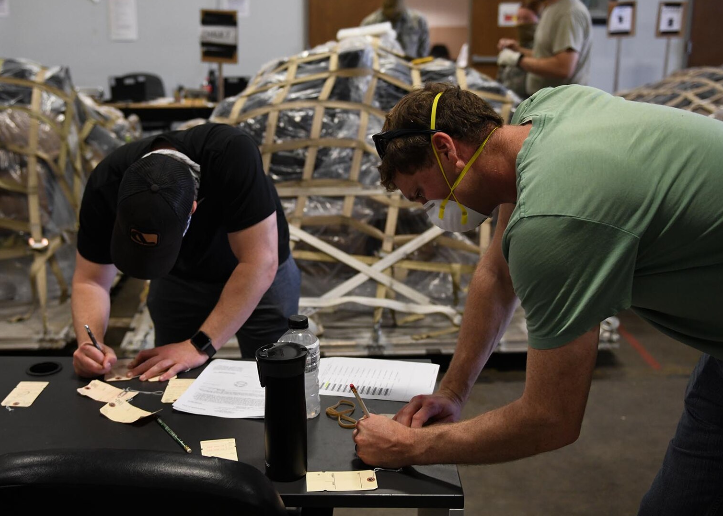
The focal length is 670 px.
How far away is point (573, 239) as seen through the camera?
39.9 inches

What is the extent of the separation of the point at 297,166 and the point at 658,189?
2.75 meters

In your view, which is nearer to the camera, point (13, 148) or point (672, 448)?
point (672, 448)

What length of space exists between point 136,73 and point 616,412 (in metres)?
6.24

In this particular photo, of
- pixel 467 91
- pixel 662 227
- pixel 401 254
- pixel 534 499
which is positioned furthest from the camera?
pixel 401 254

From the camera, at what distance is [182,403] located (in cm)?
149

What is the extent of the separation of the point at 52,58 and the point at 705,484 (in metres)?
7.92

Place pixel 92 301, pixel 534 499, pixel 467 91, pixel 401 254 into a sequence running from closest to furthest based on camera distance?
pixel 467 91
pixel 92 301
pixel 534 499
pixel 401 254

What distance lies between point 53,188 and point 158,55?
446 cm

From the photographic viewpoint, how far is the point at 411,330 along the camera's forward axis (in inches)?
134

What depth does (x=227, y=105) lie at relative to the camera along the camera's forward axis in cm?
387

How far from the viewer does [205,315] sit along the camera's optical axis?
83.0 inches

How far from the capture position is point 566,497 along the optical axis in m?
2.48

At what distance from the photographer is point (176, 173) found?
1.61 meters

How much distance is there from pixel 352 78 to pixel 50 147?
1.70 metres

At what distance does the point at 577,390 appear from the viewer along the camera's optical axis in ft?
3.59

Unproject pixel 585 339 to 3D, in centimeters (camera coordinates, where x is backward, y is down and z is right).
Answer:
(-106, 13, 35)

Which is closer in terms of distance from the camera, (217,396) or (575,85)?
(575,85)

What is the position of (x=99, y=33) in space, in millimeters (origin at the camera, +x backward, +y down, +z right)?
(-7442, -2542, -2963)

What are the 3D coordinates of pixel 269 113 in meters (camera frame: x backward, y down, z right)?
(-3.68, -0.80, -0.51)

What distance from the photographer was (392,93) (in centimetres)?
382

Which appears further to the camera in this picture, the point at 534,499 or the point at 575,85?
the point at 534,499

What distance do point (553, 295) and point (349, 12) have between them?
6964 mm
